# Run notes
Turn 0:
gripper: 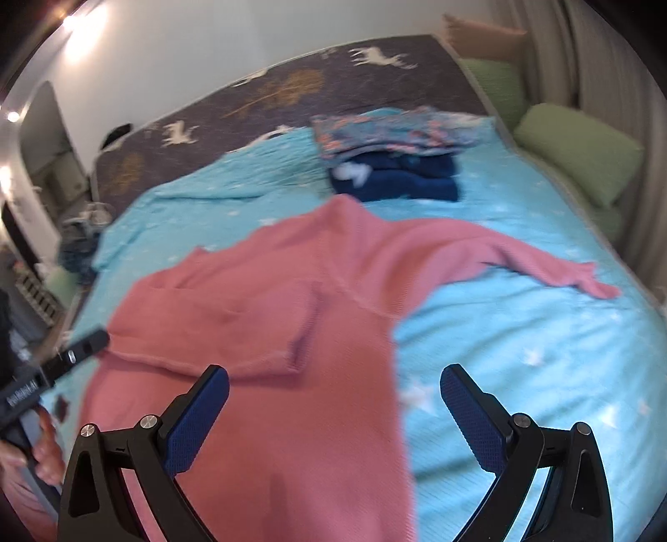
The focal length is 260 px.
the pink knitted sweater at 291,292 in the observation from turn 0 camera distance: 22.7 cm
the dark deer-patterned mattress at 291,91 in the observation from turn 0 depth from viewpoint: 77.2 cm
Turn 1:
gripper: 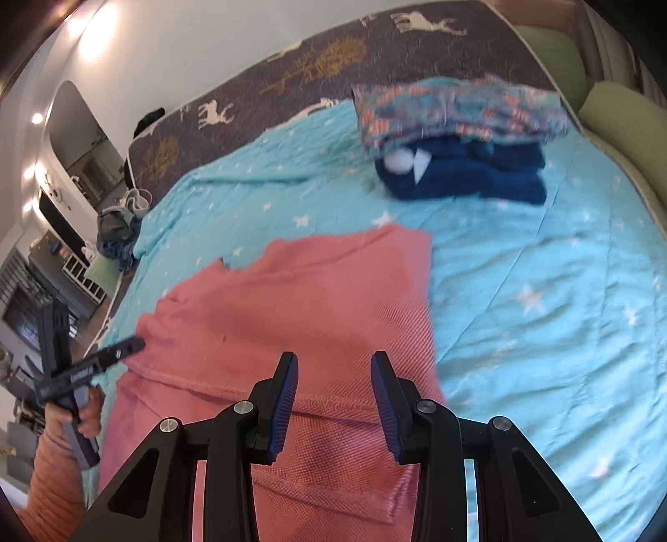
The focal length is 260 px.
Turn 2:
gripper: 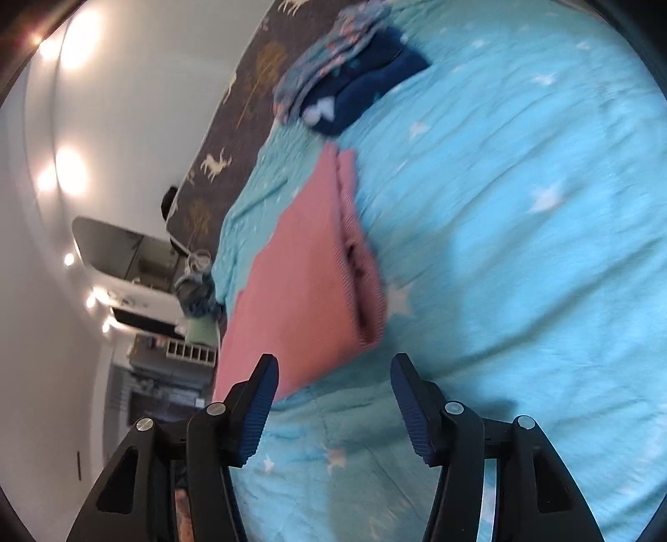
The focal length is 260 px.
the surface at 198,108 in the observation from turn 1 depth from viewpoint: 86.3 cm
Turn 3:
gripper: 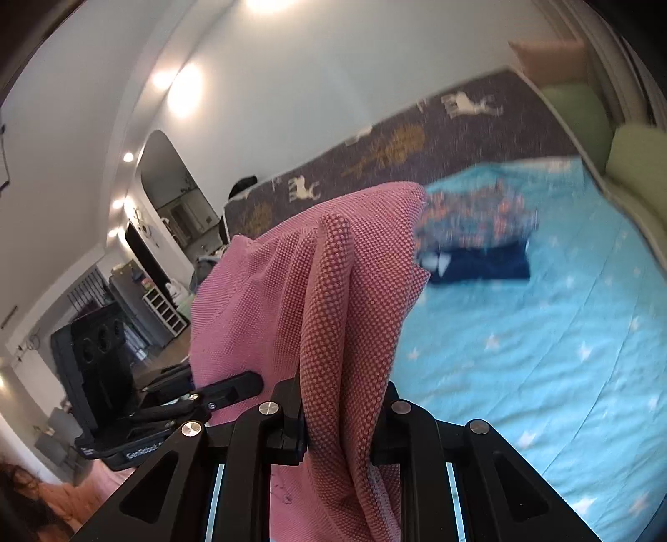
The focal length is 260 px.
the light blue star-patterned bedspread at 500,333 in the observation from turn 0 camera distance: 16.9 cm
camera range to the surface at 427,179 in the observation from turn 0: 31.1 cm
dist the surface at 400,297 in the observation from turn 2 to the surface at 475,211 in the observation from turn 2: 6.5 cm
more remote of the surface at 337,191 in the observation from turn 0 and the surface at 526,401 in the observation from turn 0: the surface at 337,191 in the observation from turn 0
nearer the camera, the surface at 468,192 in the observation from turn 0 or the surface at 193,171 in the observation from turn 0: the surface at 468,192 in the observation from turn 0
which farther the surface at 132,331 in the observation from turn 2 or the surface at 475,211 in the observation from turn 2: the surface at 132,331 in the observation from turn 2
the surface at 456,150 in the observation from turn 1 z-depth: 20.0 cm
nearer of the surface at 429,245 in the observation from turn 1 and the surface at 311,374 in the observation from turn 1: the surface at 311,374 in the observation from turn 1
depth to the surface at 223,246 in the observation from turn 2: 123.8 cm
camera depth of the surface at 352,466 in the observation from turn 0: 12.3 cm
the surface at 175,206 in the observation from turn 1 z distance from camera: 86.1 cm
